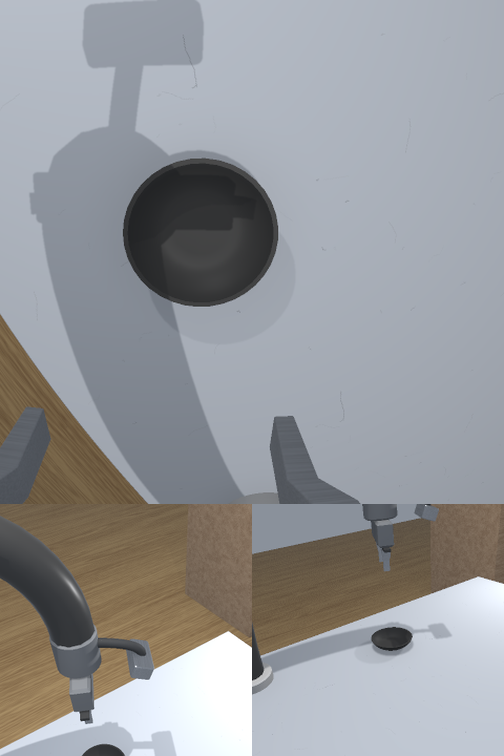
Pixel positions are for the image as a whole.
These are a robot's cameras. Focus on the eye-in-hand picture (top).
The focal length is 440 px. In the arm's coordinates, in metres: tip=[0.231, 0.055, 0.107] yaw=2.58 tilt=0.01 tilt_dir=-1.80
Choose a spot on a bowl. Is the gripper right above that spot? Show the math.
Bowl: pixel (201, 232)
Spot straight below the gripper: (182, 232)
Offset right in the picture ≈ 0.012 m
Offset up in the picture ≈ 0.000 m
Picture right, in the arm's axes = (cos(yaw), sin(yaw)) = (cos(2.58), sin(2.58)) = (-0.846, 0.533)
Picture up, in the arm's axes = (-sin(yaw), cos(yaw)) = (-0.533, -0.846)
Move = offset right * picture right + offset up * picture up = 0.012 * (-0.846, 0.533) + 0.000 * (-0.533, -0.846) = (-0.010, 0.006) m
Goal = tip + move = (0.231, 0.055) + (-0.010, 0.006) = (0.221, 0.061) m
Length of the move = sqrt((-0.010)^2 + 0.006^2) = 0.012 m
Lined up (within 0.02 m)? 0.012 < 0.02, so yes
